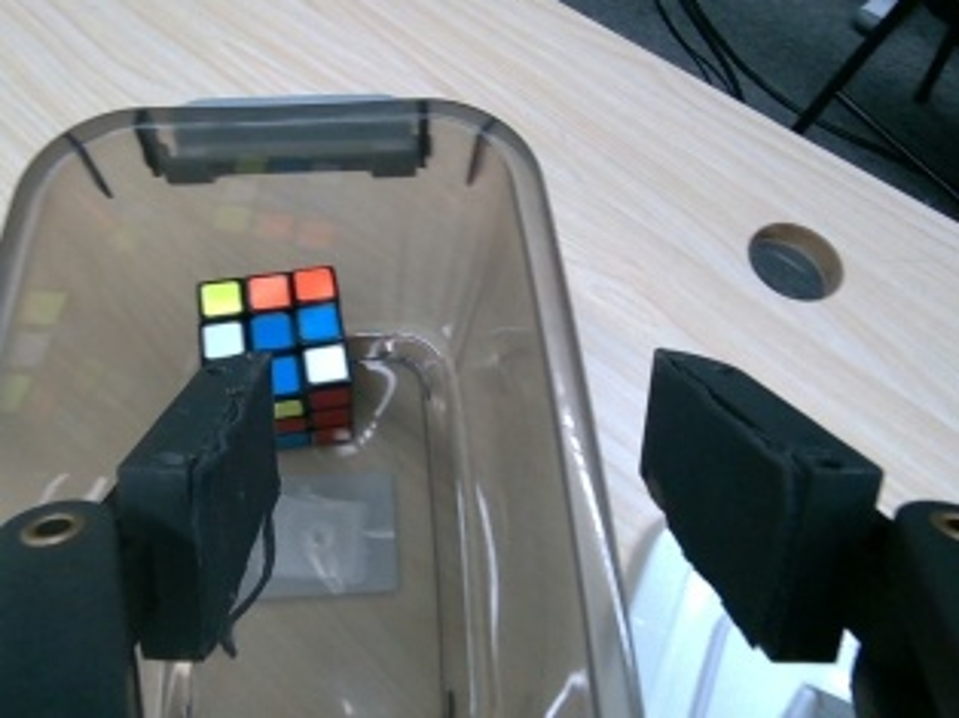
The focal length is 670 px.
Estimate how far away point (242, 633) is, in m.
0.265
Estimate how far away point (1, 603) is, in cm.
5.5
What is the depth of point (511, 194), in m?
0.207
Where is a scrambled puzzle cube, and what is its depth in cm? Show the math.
Location: (270, 313)
Edges: (264, 277), (287, 446)
Apparent size = √((287 - 264)² + (446 - 277)²) = 171 px
Physical size ≈ 7.2 cm
Distance = focal length · physical size / apparent size = 670 · 7.2 / 171 = 28.2 cm
